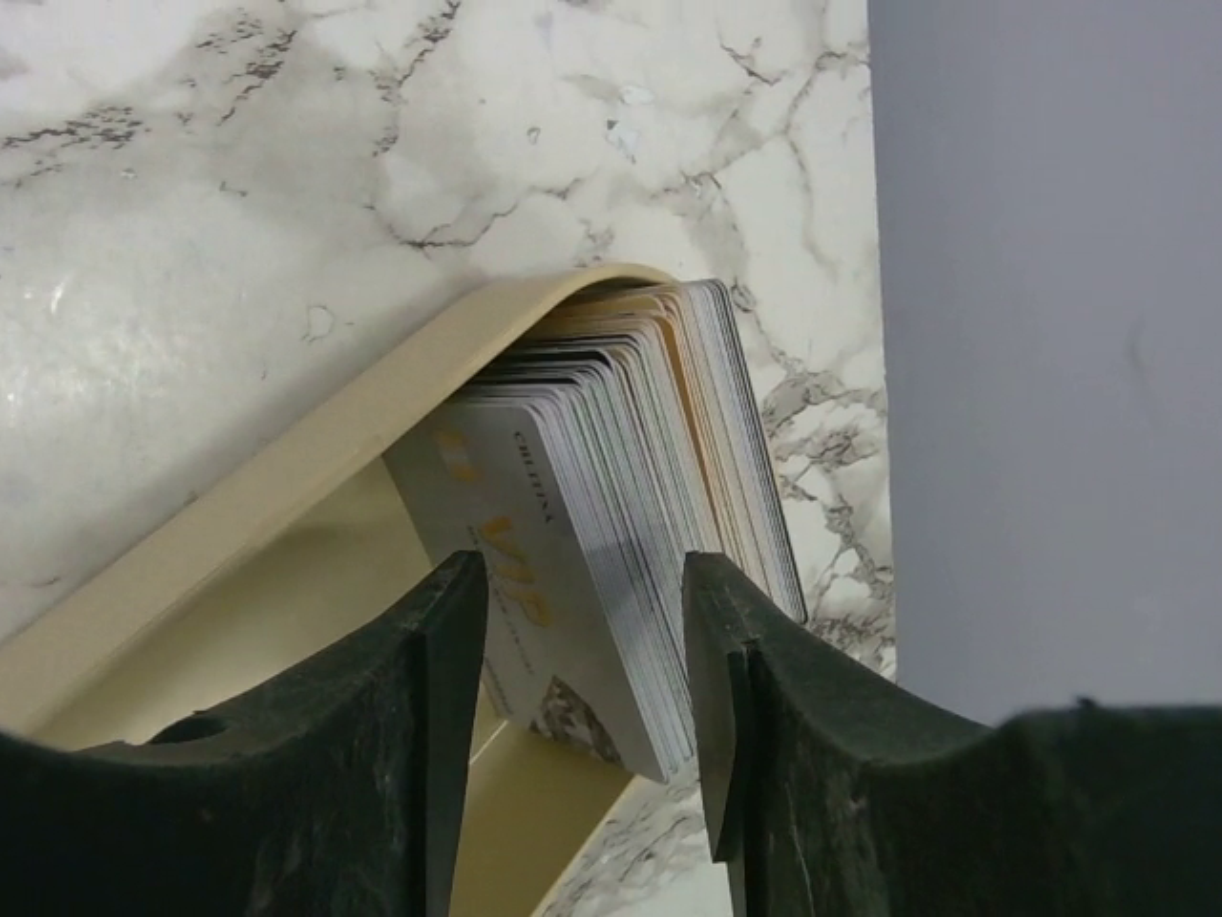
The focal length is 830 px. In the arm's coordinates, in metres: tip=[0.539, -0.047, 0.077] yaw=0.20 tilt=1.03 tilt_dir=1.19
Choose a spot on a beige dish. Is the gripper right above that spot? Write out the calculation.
Beige dish: pixel (170, 606)
Where the gripper would land: (586, 566)
Error right in the picture: about -0.062 m
Error up in the picture: about -0.001 m
Picture right, in the arm's axes = (cos(yaw), sin(yaw)) = (cos(0.20), sin(0.20)) = (0.980, 0.199)
Picture up, in the arm's axes = (-sin(yaw), cos(yaw)) = (-0.199, 0.980)
Move = error right * picture right + error up * picture up = -0.062 * (0.980, 0.199) + (-0.001) * (-0.199, 0.980) = (-0.061, -0.013) m
Target = tip + move = (0.539, -0.047) + (-0.061, -0.013) = (0.478, -0.060) m
Length of the move = sqrt((-0.061)^2 + (-0.013)^2) = 0.062 m
Lined up (within 0.02 m)? 0.062 >= 0.02, so no
